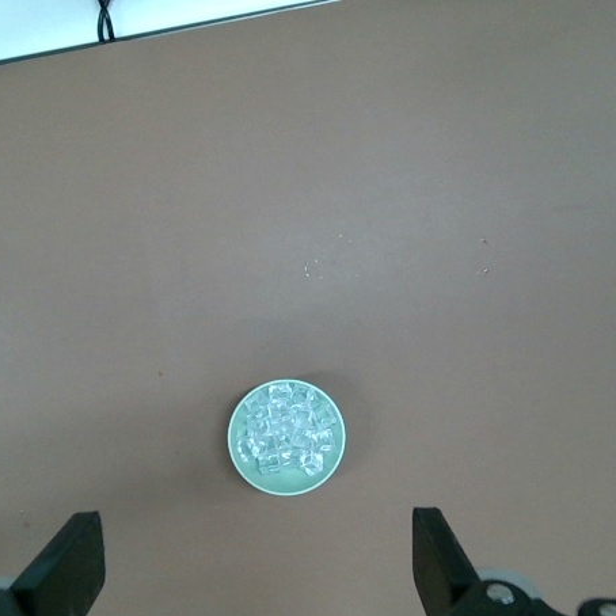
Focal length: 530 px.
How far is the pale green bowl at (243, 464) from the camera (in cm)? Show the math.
Actual size ≈ 13.4 cm
Opposite edges: (228, 437), (345, 437)
Apparent size = 345 - 228 = 117 px
Depth = focal length * actual size / apparent size = 530 * 13.4 / 117 = 60.7 cm
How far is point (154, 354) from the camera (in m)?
0.641
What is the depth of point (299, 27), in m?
0.631
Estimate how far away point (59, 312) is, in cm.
63.4
